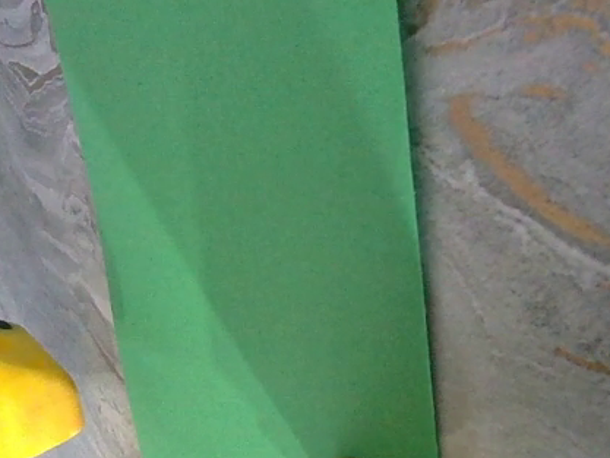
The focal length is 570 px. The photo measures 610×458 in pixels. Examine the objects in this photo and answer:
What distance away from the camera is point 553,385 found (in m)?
0.06

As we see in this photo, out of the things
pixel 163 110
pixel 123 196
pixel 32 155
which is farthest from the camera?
pixel 32 155

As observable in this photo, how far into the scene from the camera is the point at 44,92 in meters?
0.15

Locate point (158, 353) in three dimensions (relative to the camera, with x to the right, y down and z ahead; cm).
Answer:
(-3.4, 2.9, 13.2)

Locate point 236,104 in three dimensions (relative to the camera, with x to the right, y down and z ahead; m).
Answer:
(-0.011, -0.019, 0.092)

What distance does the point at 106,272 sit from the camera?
14.5 cm

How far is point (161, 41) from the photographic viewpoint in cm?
10.5

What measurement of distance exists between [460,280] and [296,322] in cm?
3.2

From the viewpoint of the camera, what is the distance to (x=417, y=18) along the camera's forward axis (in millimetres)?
66

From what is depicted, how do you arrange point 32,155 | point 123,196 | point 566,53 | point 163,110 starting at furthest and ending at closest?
1. point 32,155
2. point 123,196
3. point 163,110
4. point 566,53

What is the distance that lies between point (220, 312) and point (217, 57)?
0.04 meters

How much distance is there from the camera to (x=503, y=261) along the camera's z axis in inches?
2.47

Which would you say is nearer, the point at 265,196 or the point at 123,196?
the point at 265,196

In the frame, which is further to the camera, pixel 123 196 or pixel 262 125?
pixel 123 196

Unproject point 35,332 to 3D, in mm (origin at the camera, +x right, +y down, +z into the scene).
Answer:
(-98, 38, 209)

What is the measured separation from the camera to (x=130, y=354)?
0.472 feet

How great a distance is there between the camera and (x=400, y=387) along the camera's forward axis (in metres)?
0.08

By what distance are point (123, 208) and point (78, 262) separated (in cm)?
4.2

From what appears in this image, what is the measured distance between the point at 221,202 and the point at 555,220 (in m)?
0.06

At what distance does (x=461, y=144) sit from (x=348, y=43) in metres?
0.02

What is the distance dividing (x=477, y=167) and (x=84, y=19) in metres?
0.10

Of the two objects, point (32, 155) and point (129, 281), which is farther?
point (32, 155)

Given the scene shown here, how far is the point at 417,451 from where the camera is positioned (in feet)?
0.25
